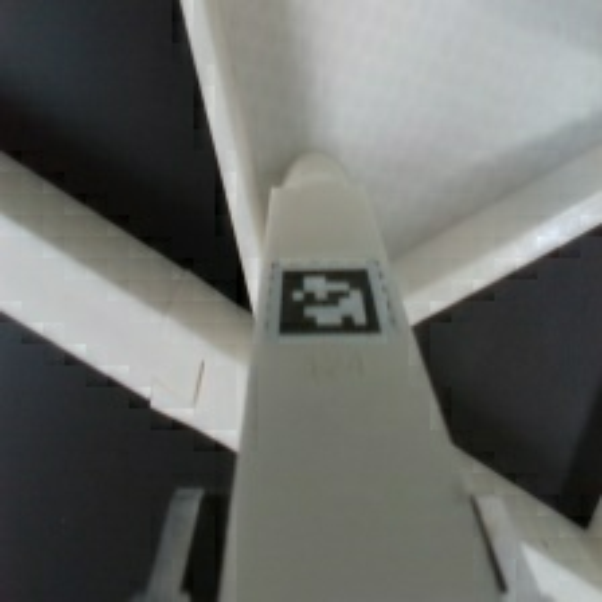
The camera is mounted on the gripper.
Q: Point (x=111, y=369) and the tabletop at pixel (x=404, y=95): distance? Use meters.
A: Approx. 0.126 meters
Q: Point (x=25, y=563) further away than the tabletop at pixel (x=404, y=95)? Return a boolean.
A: True
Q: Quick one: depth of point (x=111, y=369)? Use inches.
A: Approx. 6.3 inches
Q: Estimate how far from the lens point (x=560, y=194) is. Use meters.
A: Approx. 0.163 meters
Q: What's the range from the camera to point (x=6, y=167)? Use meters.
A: Approx. 0.167 meters
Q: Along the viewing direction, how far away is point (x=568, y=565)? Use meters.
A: Approx. 0.179 meters
